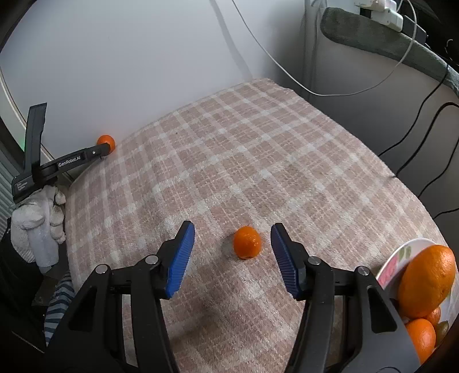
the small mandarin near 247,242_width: 0.024 m
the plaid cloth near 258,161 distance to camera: 0.208 m
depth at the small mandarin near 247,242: 0.138 m
